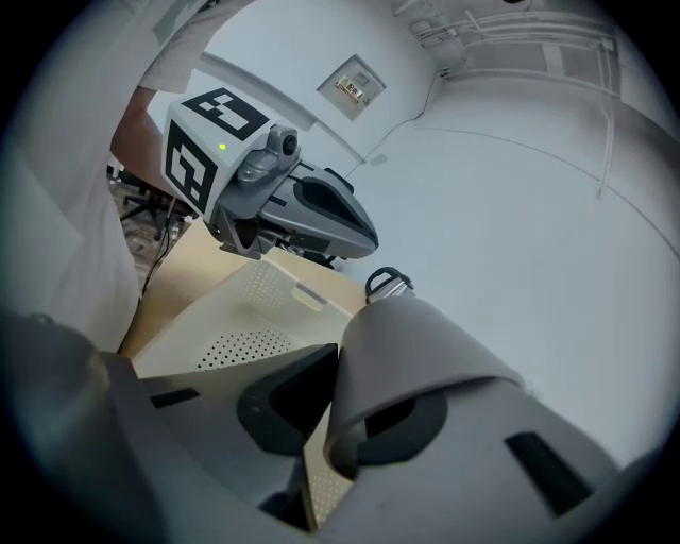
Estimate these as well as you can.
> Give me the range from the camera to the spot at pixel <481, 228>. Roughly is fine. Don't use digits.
Sixty-one centimetres.
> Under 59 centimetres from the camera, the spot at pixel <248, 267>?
Yes.
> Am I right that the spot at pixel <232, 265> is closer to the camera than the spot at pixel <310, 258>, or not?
Yes.
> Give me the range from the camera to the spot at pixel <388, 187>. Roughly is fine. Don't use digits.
One hundred fourteen centimetres.
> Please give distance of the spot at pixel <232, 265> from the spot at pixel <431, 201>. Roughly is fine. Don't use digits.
One hundred three centimetres.
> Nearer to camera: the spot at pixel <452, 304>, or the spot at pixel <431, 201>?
The spot at pixel <452, 304>.
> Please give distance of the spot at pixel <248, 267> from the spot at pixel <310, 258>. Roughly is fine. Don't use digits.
Ninety-two centimetres.
